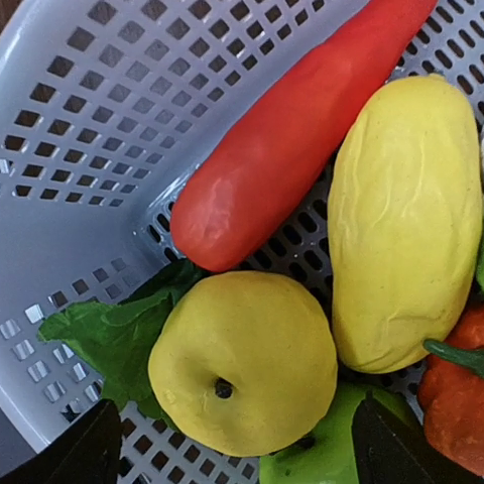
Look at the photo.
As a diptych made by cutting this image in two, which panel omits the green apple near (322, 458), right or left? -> left
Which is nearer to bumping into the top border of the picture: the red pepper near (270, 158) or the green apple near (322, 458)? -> the red pepper
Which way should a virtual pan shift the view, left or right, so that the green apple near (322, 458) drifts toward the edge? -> left
